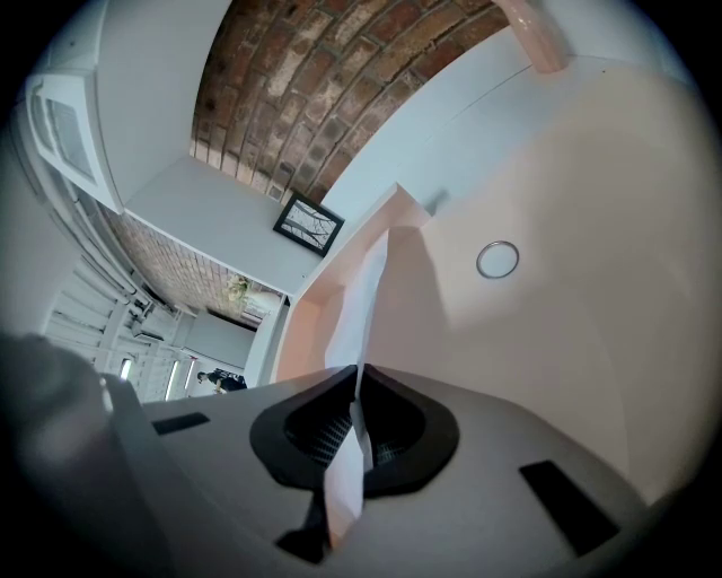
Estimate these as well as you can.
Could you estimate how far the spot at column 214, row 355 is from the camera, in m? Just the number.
1.598
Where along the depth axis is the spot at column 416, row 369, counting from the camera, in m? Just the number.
0.114
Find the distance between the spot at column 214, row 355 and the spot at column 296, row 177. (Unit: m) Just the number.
2.271
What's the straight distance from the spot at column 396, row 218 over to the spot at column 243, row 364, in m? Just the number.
2.431
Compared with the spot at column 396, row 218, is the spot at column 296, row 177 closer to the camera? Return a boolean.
false
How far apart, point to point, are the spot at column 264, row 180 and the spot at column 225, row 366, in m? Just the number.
2.277
